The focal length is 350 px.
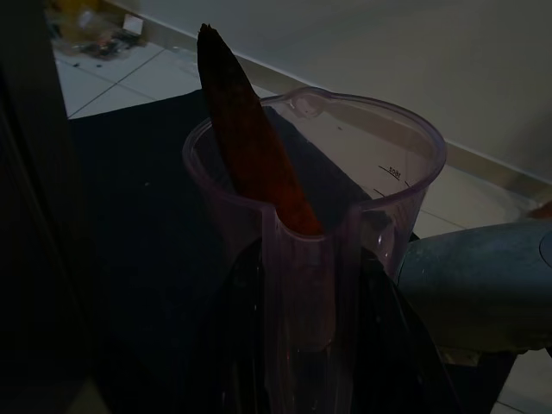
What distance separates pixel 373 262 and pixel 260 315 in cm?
2.9

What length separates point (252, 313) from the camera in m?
0.07

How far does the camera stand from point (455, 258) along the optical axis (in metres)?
0.23

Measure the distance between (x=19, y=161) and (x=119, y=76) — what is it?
3.136 feet

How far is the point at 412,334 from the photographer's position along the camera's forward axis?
6.8cm

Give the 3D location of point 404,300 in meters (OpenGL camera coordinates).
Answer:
(0.028, -0.020, -0.075)

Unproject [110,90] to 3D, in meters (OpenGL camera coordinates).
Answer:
(-0.496, 0.353, -1.029)

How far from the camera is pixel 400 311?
72mm

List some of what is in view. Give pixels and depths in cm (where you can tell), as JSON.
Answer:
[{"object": "cup", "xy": [346, 225], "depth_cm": 8.8}, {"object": "carrot", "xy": [251, 147]}]

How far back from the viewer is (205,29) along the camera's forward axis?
12.9cm

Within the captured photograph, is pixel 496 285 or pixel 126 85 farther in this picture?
pixel 126 85

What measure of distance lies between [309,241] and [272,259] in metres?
0.01

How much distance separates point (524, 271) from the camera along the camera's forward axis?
7.75 inches

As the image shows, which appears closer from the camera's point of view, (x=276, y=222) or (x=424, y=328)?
(x=424, y=328)

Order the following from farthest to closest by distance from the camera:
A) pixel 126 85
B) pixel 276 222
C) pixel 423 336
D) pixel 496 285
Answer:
pixel 126 85 → pixel 496 285 → pixel 276 222 → pixel 423 336

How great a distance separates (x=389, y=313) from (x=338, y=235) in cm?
2.3

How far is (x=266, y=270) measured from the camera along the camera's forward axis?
8.5cm

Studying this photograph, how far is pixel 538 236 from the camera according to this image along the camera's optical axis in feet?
0.66
